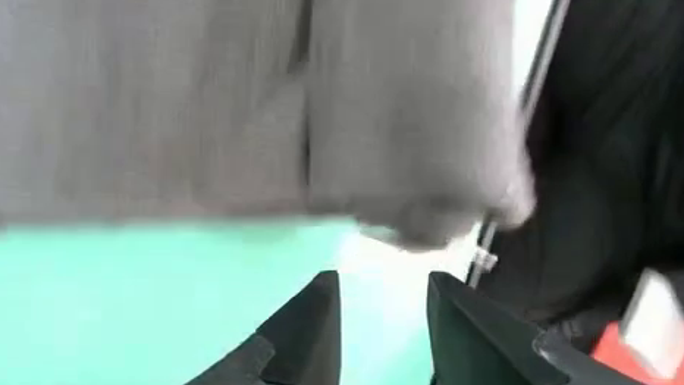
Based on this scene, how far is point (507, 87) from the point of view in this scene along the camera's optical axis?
141mm

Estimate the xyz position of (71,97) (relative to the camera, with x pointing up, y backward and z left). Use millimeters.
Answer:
(29, -148, 84)

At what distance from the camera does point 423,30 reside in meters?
0.142

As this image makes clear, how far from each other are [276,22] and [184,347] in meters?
0.134

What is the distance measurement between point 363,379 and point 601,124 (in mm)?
474

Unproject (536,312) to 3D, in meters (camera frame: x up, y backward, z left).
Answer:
(-0.144, -0.563, -0.233)

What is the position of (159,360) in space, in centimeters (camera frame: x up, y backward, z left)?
(-6.9, -19.1, 7.5)

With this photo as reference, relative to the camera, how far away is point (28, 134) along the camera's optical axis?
0.144m

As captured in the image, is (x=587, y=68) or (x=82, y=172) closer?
(x=82, y=172)

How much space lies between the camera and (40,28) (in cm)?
14.1

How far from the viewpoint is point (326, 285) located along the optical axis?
0.313 ft

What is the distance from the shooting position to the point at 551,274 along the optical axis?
22.05 inches

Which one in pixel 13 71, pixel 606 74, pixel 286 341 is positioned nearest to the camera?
pixel 286 341

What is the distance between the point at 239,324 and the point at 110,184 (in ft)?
0.289

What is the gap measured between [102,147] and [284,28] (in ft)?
0.235

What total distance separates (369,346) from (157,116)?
0.173 meters

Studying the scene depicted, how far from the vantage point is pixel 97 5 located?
14.6 centimetres

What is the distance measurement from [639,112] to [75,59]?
60.8 centimetres

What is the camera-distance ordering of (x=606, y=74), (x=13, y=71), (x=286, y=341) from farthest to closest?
1. (x=606, y=74)
2. (x=13, y=71)
3. (x=286, y=341)

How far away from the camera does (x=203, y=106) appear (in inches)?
6.39

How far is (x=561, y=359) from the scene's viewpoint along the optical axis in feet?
0.213

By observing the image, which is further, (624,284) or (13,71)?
(624,284)

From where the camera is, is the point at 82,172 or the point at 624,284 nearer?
the point at 82,172
